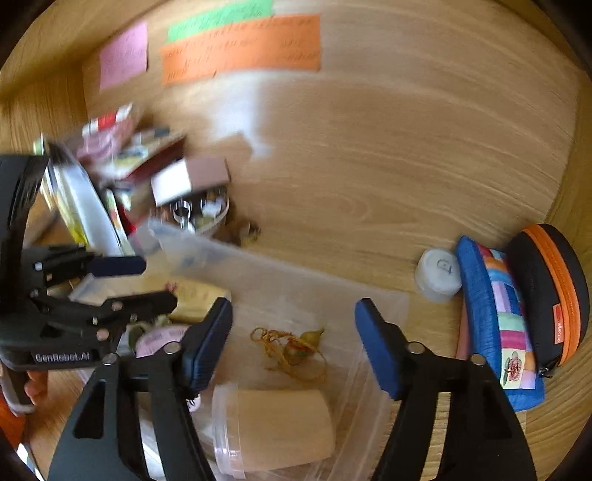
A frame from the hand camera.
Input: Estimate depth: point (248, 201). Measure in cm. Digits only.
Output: 29.6
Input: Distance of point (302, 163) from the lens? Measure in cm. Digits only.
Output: 24.5
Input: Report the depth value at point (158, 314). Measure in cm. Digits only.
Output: 13.4
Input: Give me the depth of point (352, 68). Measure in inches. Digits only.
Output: 6.4
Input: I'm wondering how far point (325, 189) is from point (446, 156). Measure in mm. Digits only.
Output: 143
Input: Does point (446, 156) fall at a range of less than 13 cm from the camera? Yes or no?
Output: no
